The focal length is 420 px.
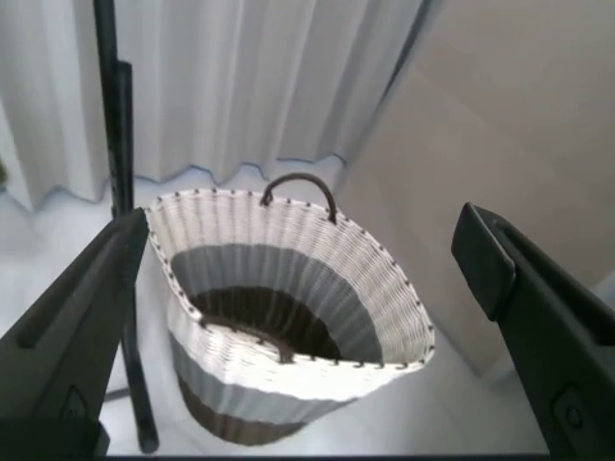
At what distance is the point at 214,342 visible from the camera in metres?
0.593

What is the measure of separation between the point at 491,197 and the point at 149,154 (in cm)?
100.7

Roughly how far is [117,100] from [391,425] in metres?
0.938

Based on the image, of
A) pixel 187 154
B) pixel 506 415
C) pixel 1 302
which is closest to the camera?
pixel 1 302

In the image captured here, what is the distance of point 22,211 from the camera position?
1137mm

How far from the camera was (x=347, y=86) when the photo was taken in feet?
4.755

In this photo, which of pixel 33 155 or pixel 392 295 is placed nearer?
pixel 392 295

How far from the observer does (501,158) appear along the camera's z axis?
1073 millimetres

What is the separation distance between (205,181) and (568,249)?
1.059 metres

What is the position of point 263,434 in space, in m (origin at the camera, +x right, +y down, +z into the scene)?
(-0.091, 0.414, 0.830)

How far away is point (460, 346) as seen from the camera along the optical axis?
1221mm

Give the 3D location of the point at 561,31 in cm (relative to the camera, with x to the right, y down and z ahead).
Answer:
(55.0, -43.4, 94.4)

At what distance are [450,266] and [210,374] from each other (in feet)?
2.606

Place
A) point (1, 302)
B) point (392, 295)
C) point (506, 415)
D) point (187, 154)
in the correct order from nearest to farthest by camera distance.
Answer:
point (392, 295) < point (1, 302) < point (506, 415) < point (187, 154)

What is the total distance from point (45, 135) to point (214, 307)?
69.1cm

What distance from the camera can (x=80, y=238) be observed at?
3.715 ft

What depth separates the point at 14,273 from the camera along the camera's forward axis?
3.270 feet

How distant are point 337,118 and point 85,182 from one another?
90.1cm

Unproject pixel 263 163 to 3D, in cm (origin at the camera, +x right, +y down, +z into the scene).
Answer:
(-16.6, -24.8, 151.5)

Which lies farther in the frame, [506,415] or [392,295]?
[506,415]

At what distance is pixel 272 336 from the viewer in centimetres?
99.7

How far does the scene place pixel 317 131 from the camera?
1550 millimetres

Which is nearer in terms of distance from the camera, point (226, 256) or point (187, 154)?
point (226, 256)
